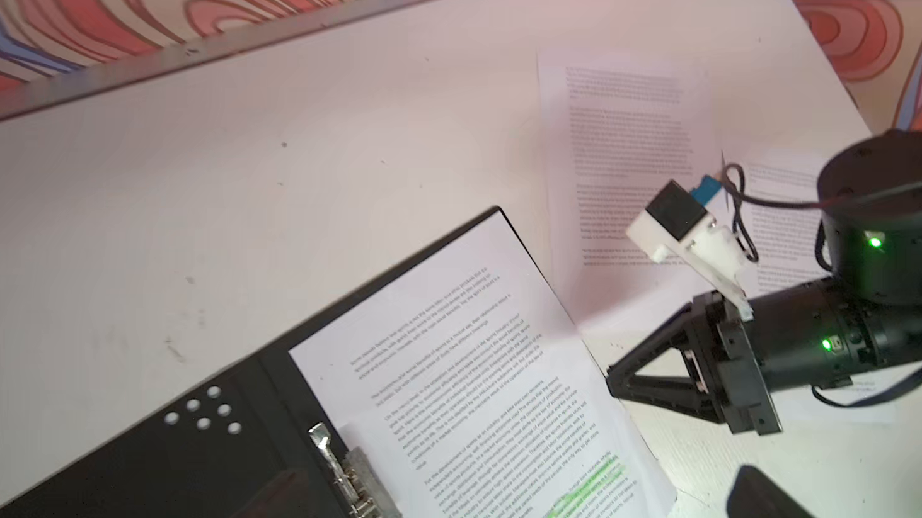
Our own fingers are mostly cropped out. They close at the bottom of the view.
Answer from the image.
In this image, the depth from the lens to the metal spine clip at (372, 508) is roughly 12.7 in.
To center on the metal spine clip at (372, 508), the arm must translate left.
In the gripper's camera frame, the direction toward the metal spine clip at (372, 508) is down.
